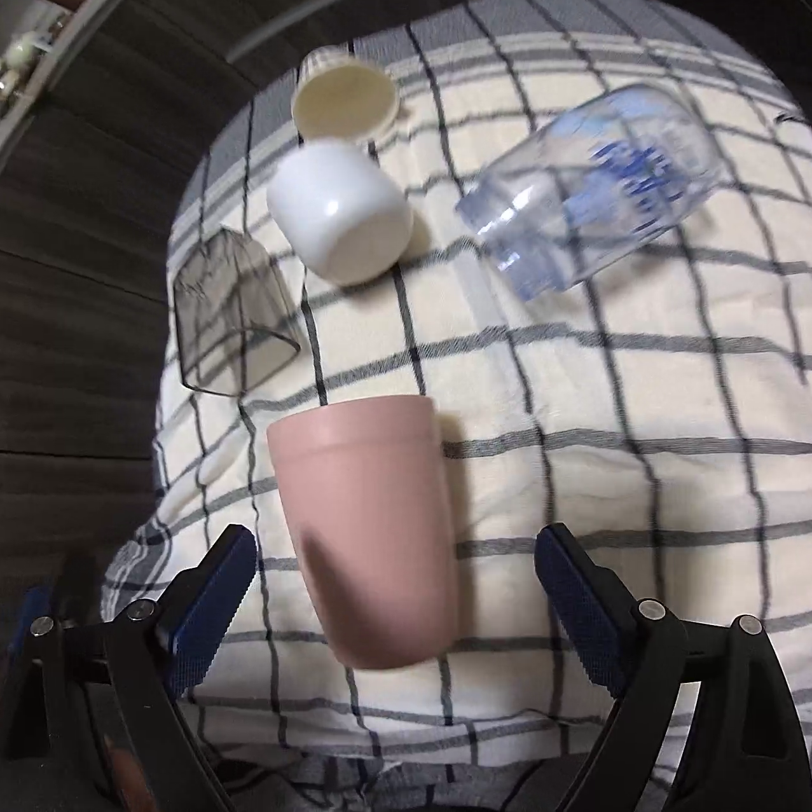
Q1. Relative to the checked cloth seen at (612, 495), is steering to the left a move toward or away from it? Format: JSON
A1. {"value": "away from"}

Q2. Which side edge of the image is the checked cloth seen at (612, 495) not close to, left or right? Format: JSON
A2. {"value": "left"}

